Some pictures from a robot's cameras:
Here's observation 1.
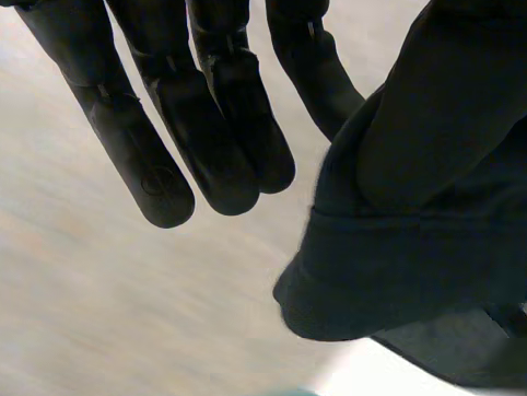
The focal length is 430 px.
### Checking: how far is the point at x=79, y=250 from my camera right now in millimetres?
577 mm

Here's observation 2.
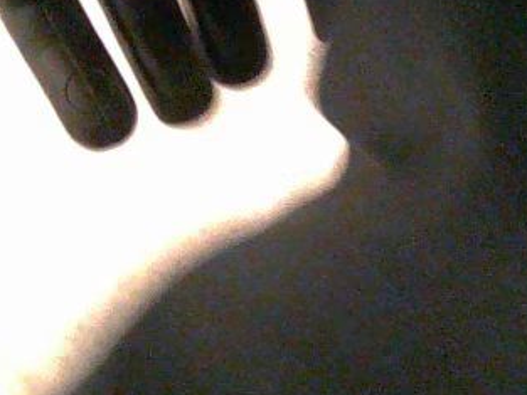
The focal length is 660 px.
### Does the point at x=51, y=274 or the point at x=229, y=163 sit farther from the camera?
The point at x=229, y=163

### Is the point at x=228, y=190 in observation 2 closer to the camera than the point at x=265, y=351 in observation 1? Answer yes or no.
No

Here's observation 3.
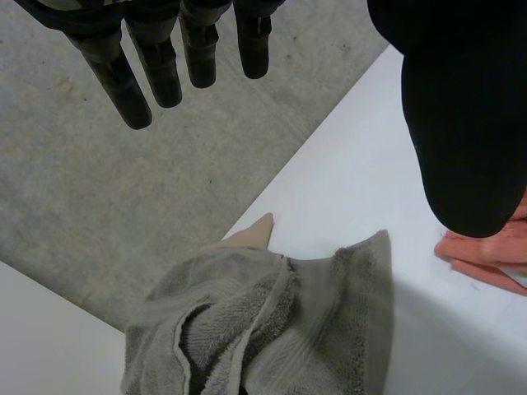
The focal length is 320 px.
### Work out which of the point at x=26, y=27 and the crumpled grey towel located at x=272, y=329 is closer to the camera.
The crumpled grey towel located at x=272, y=329

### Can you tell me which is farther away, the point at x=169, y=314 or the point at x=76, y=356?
The point at x=76, y=356

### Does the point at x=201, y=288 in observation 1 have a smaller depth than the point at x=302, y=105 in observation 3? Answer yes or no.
Yes

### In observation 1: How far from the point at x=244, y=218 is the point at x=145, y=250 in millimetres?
140 mm

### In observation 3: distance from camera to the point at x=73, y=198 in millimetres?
611 mm

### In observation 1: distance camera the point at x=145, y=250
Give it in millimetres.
586 mm

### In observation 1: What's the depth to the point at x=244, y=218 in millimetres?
606 mm

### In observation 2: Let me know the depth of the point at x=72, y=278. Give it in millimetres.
620 mm

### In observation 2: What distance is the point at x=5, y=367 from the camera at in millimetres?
584 mm

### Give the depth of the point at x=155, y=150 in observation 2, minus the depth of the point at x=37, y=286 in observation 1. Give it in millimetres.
109 mm

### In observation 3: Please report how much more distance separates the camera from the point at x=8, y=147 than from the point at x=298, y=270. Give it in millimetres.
226 mm

